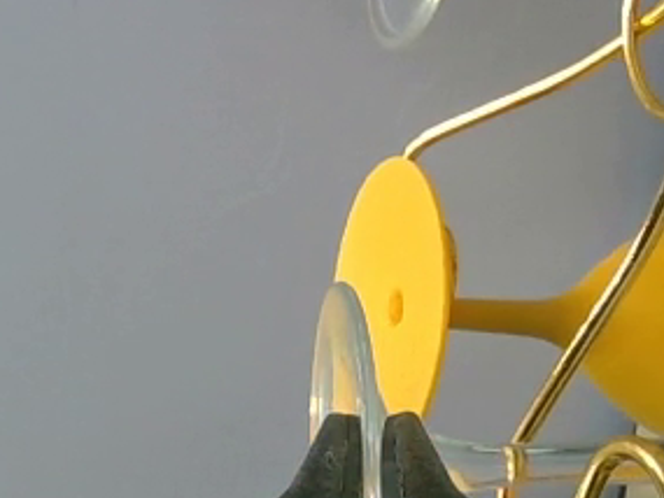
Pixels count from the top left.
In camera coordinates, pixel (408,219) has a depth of 8.7 in.
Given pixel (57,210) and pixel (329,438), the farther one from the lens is pixel (57,210).
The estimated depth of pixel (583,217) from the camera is 27.6 in.
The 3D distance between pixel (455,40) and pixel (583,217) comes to 6.5 in.
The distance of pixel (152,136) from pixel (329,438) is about 21.0 in.
